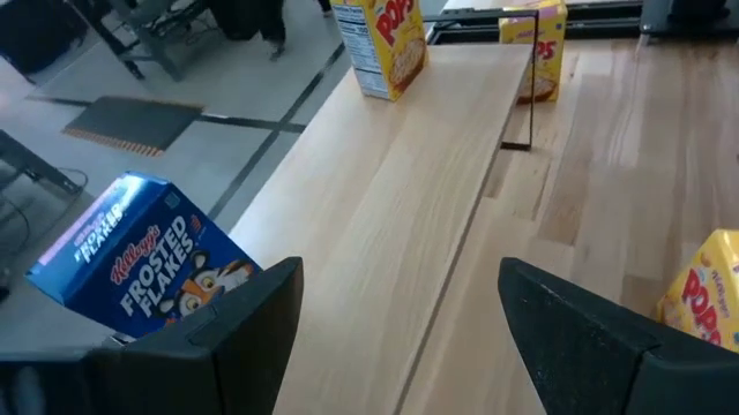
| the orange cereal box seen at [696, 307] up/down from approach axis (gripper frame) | down by 9.7 cm |
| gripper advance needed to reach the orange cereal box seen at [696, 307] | 12.5 cm |
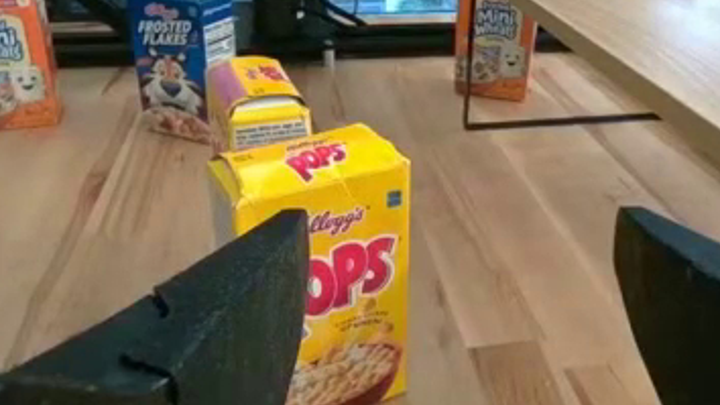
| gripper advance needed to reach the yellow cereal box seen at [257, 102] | 19.8 cm |
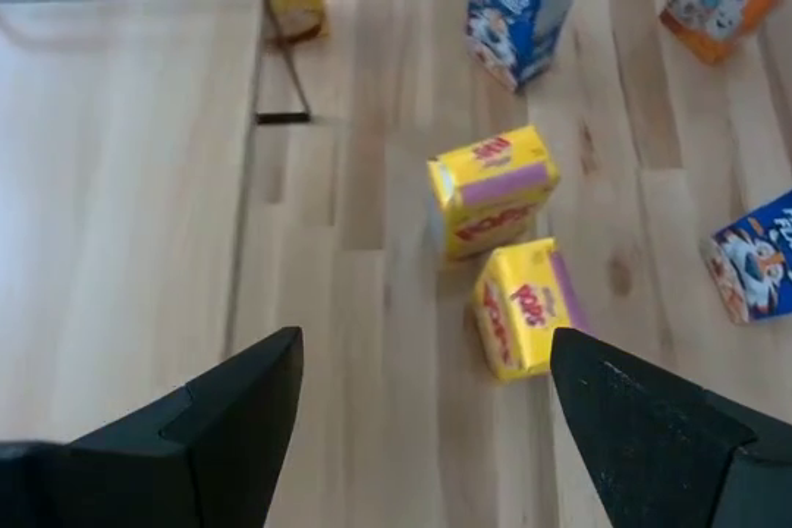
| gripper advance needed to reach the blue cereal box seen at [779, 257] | 20.6 cm |
